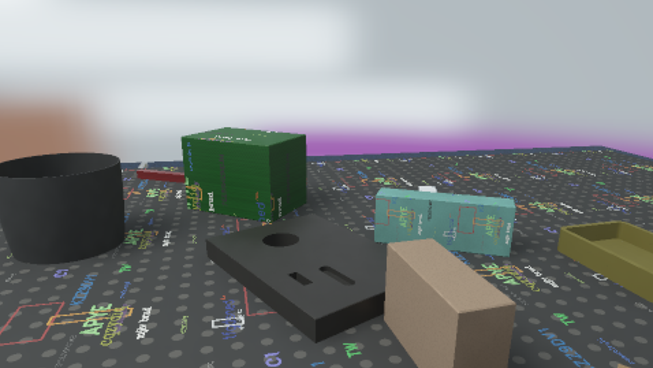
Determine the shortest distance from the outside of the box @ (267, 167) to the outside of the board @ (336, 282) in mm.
43 mm
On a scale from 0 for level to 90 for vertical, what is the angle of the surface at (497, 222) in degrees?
90°
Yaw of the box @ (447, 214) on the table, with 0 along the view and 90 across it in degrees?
73°
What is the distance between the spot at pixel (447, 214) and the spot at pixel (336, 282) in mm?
148 mm
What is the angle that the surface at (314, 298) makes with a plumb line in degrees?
90°
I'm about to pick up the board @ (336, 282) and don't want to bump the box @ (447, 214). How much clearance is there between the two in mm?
28 mm
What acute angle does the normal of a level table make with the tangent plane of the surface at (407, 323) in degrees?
0°
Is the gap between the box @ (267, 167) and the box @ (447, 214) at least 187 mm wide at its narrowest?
no
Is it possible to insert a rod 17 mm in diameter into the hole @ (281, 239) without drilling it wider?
yes
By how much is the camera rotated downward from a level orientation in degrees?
15°
